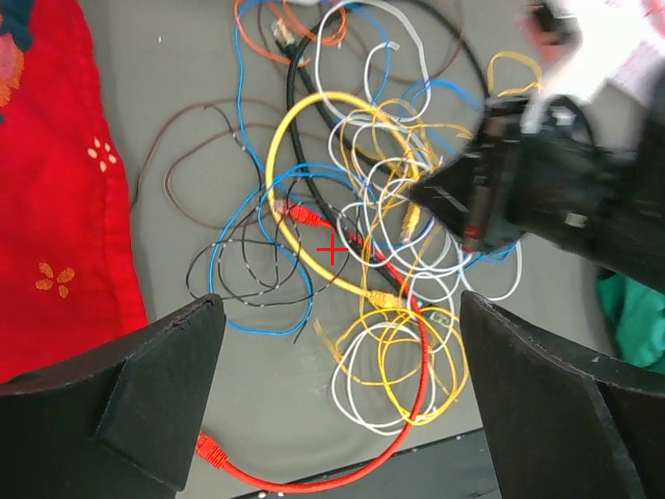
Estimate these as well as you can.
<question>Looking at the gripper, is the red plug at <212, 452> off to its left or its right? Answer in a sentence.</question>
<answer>Horizontally, the red plug at <212, 452> is offset from the gripper to the left.</answer>
